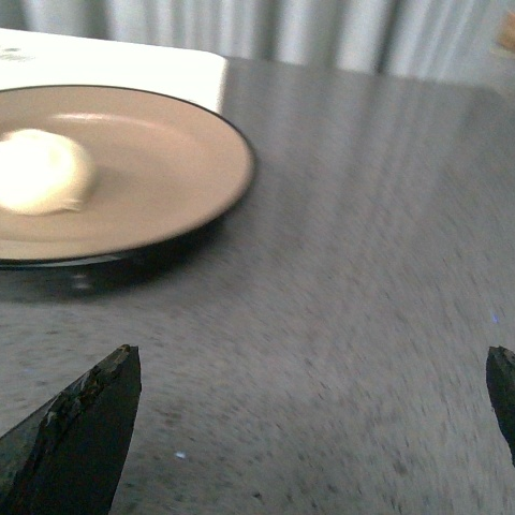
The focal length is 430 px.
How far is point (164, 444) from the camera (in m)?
0.174
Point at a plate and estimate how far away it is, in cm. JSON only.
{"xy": [181, 161], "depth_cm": 30.8}
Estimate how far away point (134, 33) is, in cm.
61.6
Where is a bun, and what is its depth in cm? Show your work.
Pixel: (34, 172)
Opposite edges: (25, 213), (45, 131)
Apparent span = sqrt((45 - 25)^2 + (213 - 131)^2) = 84 px
True span: about 4.8 cm
Distance = focal length * true span / apparent span = 430 * 4.8 / 84 = 24.6 cm
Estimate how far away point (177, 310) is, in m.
0.233
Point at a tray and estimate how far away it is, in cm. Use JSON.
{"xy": [137, 67], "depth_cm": 55.1}
